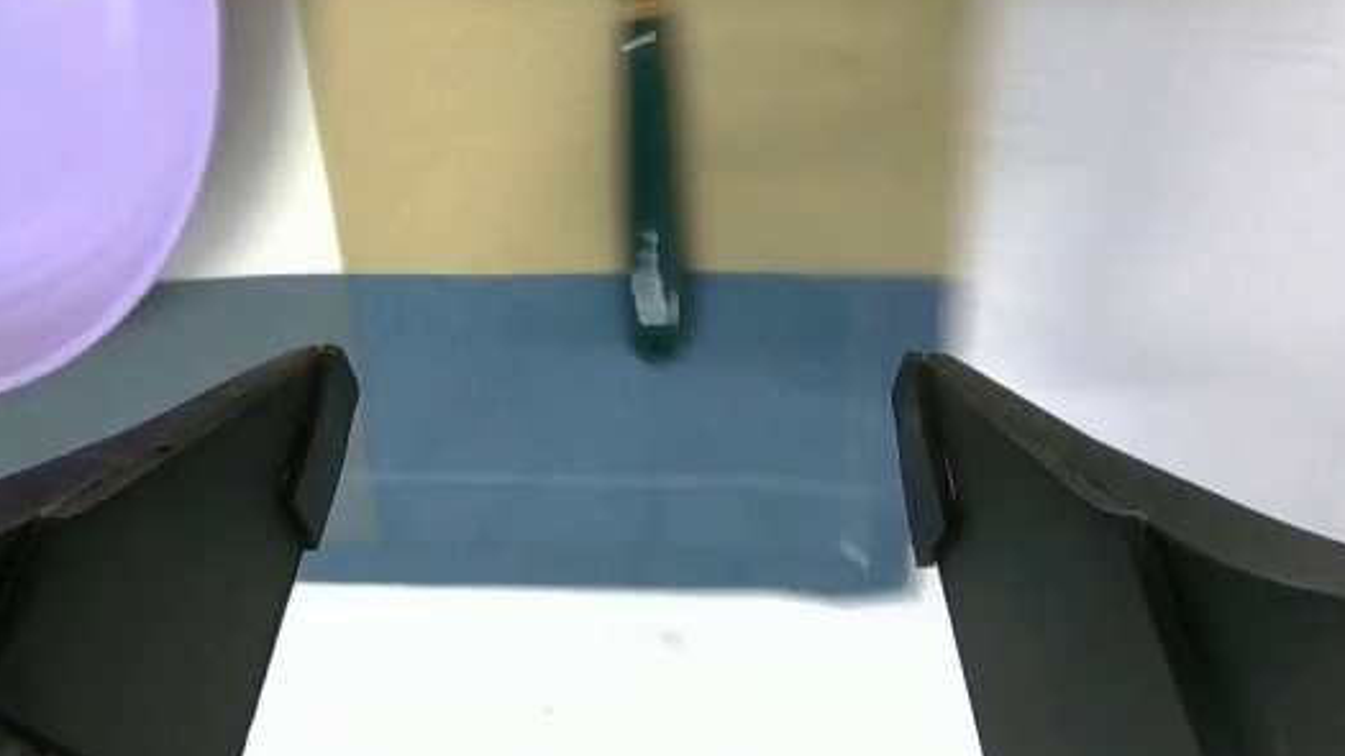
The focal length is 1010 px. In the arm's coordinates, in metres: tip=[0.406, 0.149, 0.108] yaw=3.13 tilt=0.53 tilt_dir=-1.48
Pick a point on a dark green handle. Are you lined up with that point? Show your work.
Dark green handle: pixel (654, 290)
Spot straight below the gripper: (660, 198)
Gap right in the image ≈ -0.001 m
Gap up in the image ≈ -0.024 m
Image right, in the arm's axes = (cos(yaw), sin(yaw)) = (cos(3.13), sin(3.13)) = (-1.000, 0.012)
Image up, in the arm's axes = (-sin(yaw), cos(yaw)) = (-0.012, -1.000)
Move = gap right · image right + gap up · image up = -0.001 · (-1.000, 0.012) + (-0.024) · (-0.012, -1.000) = (0.001, 0.024) m
New position = tip + move = (0.406, 0.149) + (0.001, 0.024) = (0.407, 0.173) m
Distance to move = √(0.001² + 0.024²) = 0.024 m
Lined up (within 0.02 m)? 0.024 ≥ 0.02, so no
